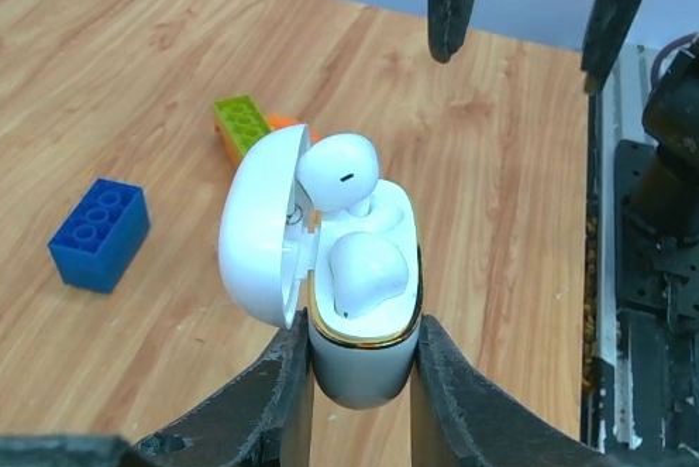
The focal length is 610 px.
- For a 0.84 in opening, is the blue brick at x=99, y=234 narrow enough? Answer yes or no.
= no
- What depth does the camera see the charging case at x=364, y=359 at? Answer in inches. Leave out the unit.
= 4.4
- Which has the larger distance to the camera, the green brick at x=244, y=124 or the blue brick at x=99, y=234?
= green brick
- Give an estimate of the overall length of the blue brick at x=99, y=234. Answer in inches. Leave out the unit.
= 3.0
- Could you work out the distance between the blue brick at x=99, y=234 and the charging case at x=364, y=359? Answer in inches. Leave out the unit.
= 12.8
